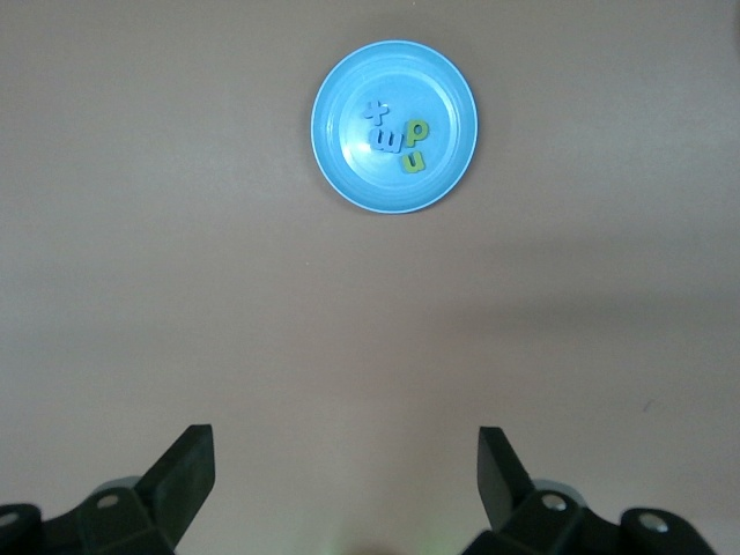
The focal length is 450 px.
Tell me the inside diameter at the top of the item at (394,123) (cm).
18.7
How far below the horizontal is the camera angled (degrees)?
79
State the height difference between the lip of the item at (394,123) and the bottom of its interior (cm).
1.8
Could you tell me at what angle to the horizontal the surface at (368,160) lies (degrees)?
1
